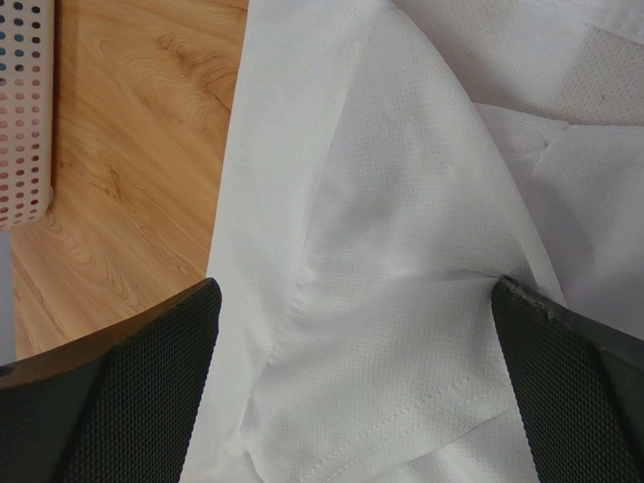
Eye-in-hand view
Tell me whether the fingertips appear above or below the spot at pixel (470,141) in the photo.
below
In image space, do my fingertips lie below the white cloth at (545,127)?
yes
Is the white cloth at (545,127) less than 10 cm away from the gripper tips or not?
yes
